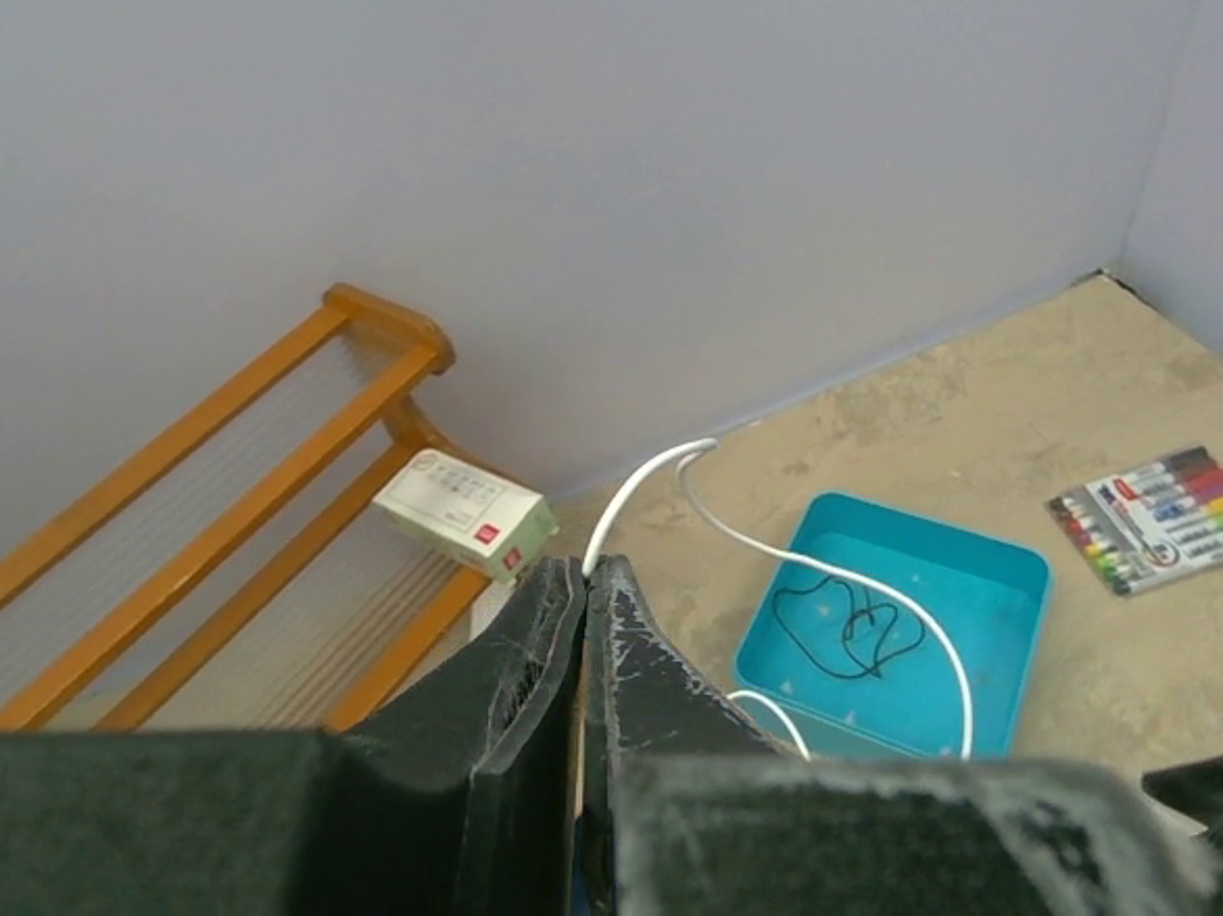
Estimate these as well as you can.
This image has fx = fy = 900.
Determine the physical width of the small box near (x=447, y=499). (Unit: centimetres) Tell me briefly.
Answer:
A gripper closing on the small box near (x=447, y=499) needs an opening of about 6.0 centimetres.
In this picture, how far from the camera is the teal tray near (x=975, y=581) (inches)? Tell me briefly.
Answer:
In camera coordinates, the teal tray near (x=975, y=581) has a depth of 27.6 inches.
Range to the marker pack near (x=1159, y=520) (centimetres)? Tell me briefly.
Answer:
The marker pack near (x=1159, y=520) lies at roughly 70.1 centimetres from the camera.
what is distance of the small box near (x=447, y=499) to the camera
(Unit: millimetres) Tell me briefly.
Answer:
The small box near (x=447, y=499) lies at roughly 585 millimetres from the camera.
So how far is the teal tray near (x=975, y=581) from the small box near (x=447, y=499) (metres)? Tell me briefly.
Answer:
Between the teal tray near (x=975, y=581) and the small box near (x=447, y=499), the distance is 0.413 metres.
